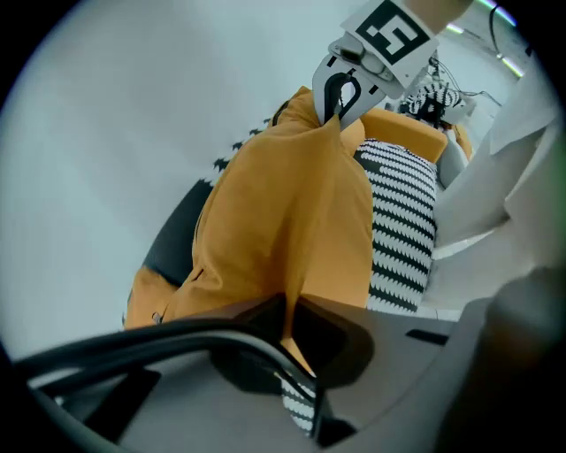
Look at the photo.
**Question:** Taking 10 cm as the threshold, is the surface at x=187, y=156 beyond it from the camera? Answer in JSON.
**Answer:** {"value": true}

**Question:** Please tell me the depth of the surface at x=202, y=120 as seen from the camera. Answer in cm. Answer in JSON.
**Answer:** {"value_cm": 22.2}

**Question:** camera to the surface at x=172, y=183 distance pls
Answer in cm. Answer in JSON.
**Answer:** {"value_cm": 23.0}

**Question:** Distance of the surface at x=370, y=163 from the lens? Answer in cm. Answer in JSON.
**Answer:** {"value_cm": 52.1}

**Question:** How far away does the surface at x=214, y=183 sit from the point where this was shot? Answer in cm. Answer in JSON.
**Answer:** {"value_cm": 26.9}

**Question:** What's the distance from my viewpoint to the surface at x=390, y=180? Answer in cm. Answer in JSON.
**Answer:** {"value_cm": 46.0}

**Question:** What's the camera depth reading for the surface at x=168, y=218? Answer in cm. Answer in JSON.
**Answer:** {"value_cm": 24.3}

